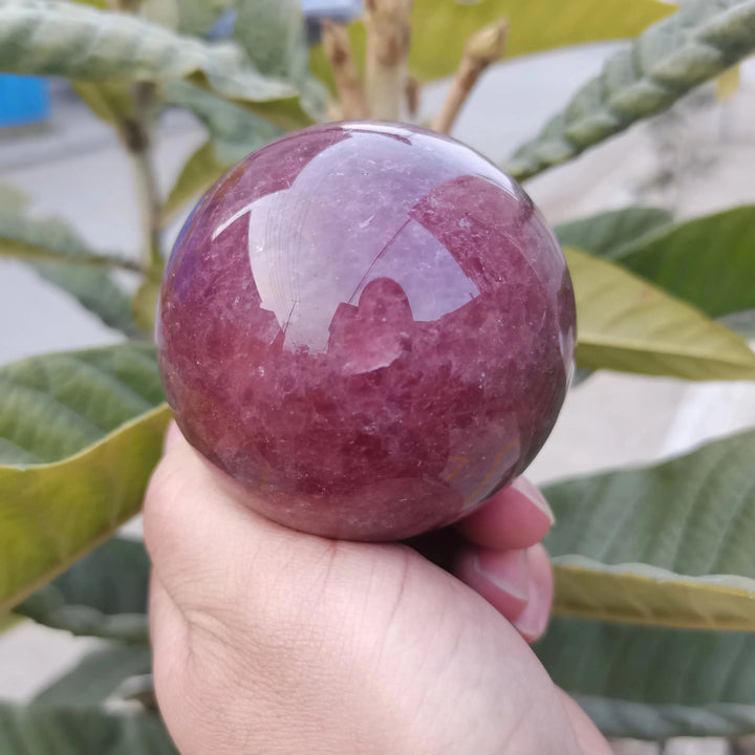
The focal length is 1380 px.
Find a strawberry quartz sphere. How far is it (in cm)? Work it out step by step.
Location: (367, 330)
Edge pixels: (254, 154), (477, 503)
Size in pixels = sqrt((477 - 254)**2 + (503 - 154)**2) = 414 px
Actual size ~ 7.4 cm
Depth = focal length * actual size / size in pixels = 1380 * 7.4 / 414 = 24.7 cm
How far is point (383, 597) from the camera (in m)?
0.26
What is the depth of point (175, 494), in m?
0.28
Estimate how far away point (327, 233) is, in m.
0.24
